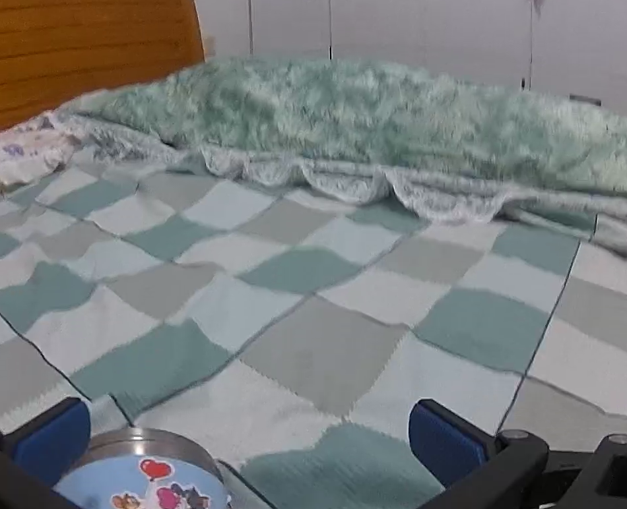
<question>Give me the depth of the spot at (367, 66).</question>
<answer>The camera is 100.6 cm from the spot at (367, 66).</answer>
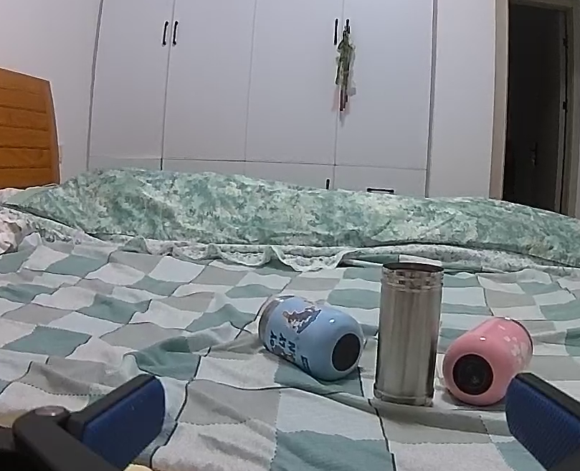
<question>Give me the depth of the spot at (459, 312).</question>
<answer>The camera is 90.7 cm from the spot at (459, 312).</answer>
